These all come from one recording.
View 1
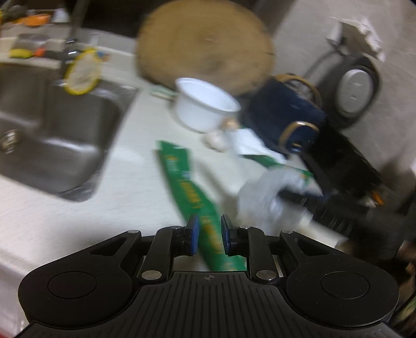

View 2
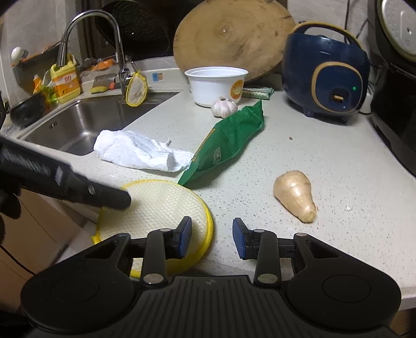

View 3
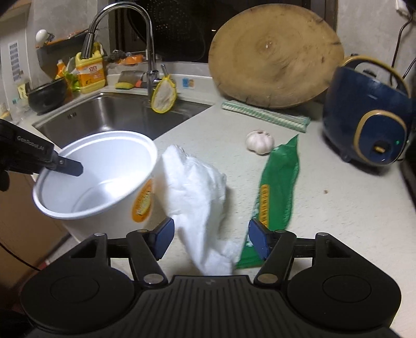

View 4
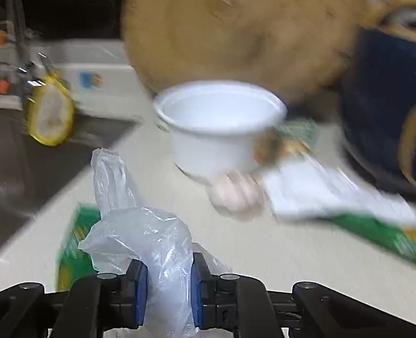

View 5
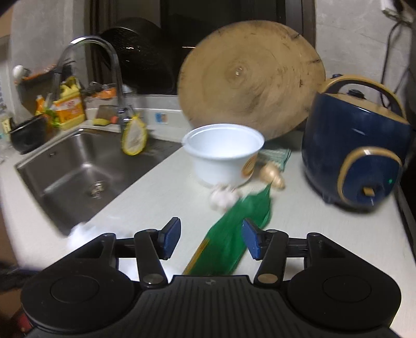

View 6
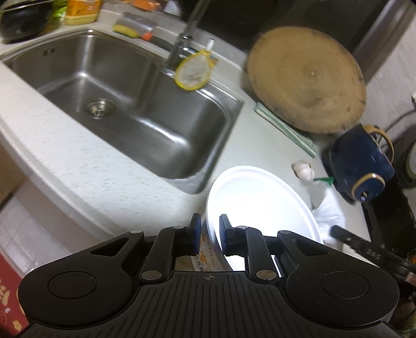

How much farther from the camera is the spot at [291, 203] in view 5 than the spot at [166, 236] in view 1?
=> 22.4 cm
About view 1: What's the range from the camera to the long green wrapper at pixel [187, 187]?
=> 24.3 cm
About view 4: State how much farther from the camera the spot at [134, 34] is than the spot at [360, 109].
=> 19.0 cm
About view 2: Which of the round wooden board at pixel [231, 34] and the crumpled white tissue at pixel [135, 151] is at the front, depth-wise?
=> The crumpled white tissue
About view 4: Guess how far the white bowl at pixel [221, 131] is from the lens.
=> 34.9 cm
